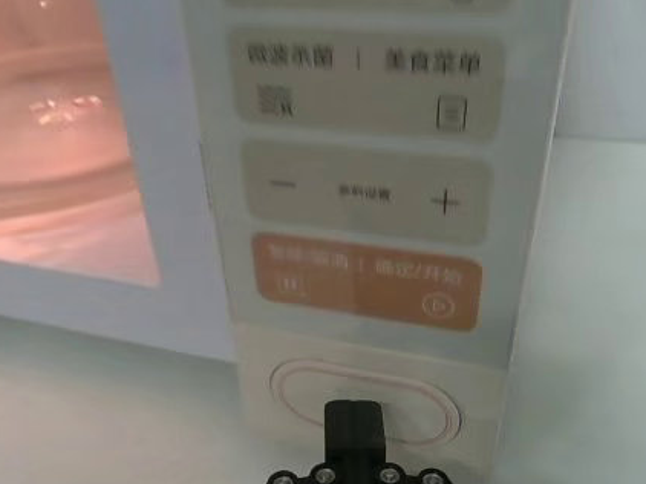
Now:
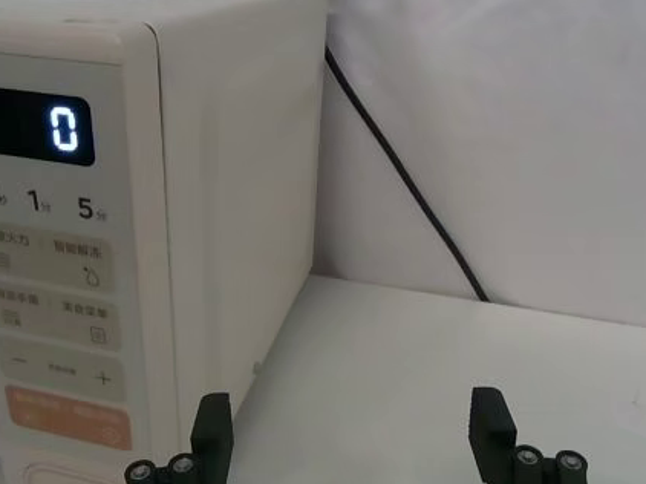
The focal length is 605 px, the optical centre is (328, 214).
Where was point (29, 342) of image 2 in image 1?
[307, 146]
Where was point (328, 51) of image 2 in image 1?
out of view
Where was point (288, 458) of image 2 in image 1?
[589, 350]
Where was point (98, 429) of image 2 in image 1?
[416, 297]
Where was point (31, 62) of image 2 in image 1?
out of view
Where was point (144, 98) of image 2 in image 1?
out of view
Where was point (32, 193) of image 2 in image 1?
out of view
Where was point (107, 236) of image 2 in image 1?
out of view
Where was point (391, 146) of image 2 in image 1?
out of view
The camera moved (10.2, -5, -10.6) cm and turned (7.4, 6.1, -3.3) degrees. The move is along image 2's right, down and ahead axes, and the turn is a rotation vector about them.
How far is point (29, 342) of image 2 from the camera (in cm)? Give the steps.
Match in image 1: (307, 146)
Lens distortion: small
With the camera's turn undone = (307, 146) rotated by (-7.4, -6.1, 3.3) degrees = (244, 221)
Shift in x = 244 − 29 = 215 px
Pixels from centre = 244 − 328 = -84 px
Depth = (focal length × move right − pixels from centre × move ahead) ÷ shift = (605 × 10.2 − (-84) × (-10.6)) ÷ 215 = (6171 − 890.4) ÷ 215 = 5280.6 ÷ 215 = 24.6 cm
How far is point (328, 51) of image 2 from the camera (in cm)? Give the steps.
Match in image 1: out of view, so can't triangulate
Depth ≈ 46.7 cm
